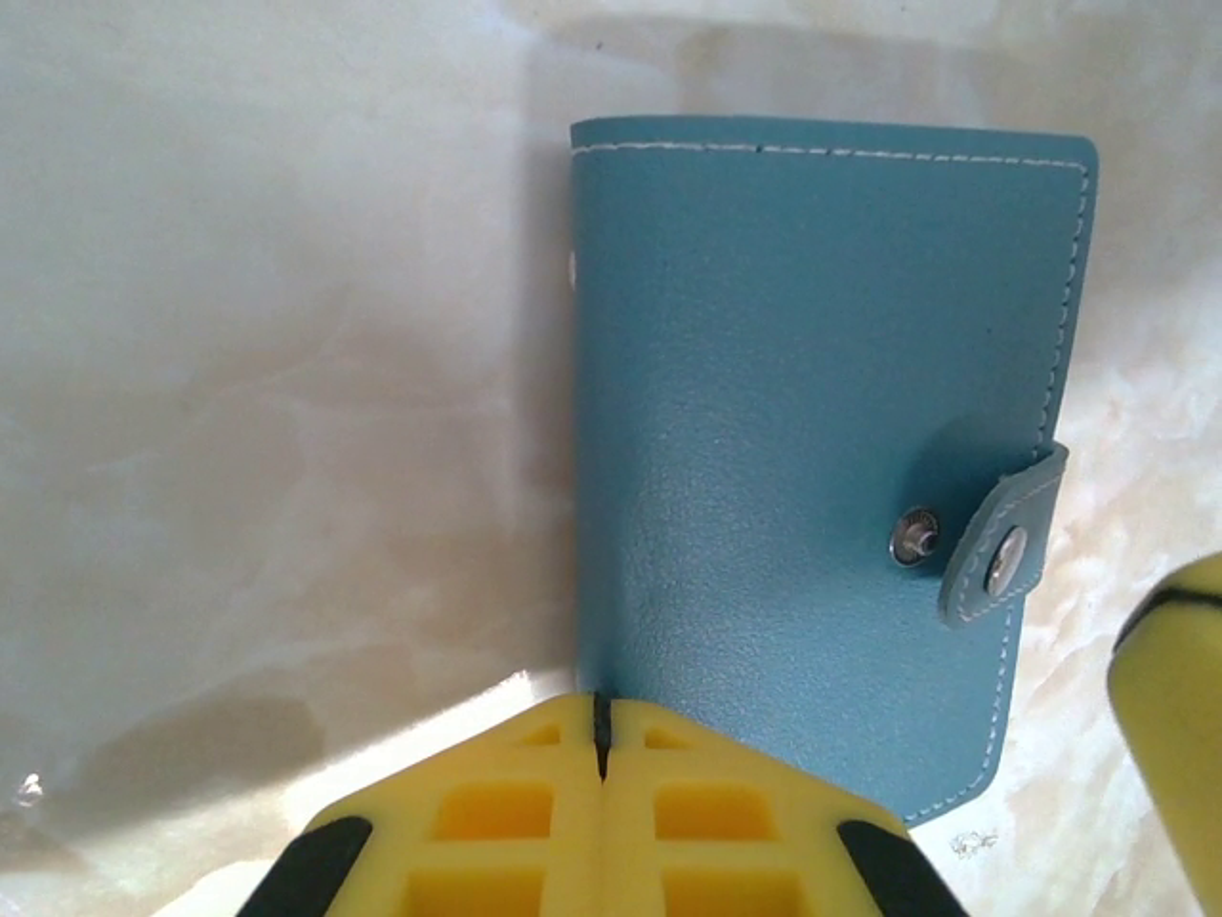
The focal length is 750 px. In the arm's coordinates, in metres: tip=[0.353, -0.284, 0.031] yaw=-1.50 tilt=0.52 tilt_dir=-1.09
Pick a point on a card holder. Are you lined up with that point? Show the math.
Card holder: pixel (829, 310)
Going straight down, the gripper lands at: (555, 682)
Error right in the image ≈ 0.031 m
Error up in the image ≈ 0.052 m
Image right, in the arm's axes = (cos(yaw), sin(yaw)) = (cos(-1.50), sin(-1.50)) = (0.071, -0.997)
Image up, in the arm's axes = (-sin(yaw), cos(yaw)) = (0.997, 0.071)
Move = error right · image right + error up · image up = 0.031 · (0.071, -0.997) + 0.052 · (0.997, 0.071) = (0.054, -0.027) m
Target = tip + move = (0.353, -0.284) + (0.054, -0.027) = (0.407, -0.311) m
Length of the move = √(0.054² + (-0.027)²) = 0.060 m
Lined up (within 0.02 m)? 0.060 ≥ 0.02, so no
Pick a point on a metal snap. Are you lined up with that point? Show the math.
Metal snap: pixel (913, 535)
Going straight down, the gripper lands at: (555, 682)
Error right in the image ≈ 0.050 m
Error up in the image ≈ 0.020 m
Image right, in the arm's axes = (cos(yaw), sin(yaw)) = (cos(-1.50), sin(-1.50)) = (0.071, -0.997)
Image up, in the arm's axes = (-sin(yaw), cos(yaw)) = (0.997, 0.071)
Move = error right · image right + error up · image up = 0.050 · (0.071, -0.997) + 0.020 · (0.997, 0.071) = (0.023, -0.048) m
Target = tip + move = (0.353, -0.284) + (0.023, -0.048) = (0.376, -0.332) m
Length of the move = √(0.023² + (-0.048)²) = 0.053 m
Lined up (within 0.02 m)? 0.053 ≥ 0.02, so no
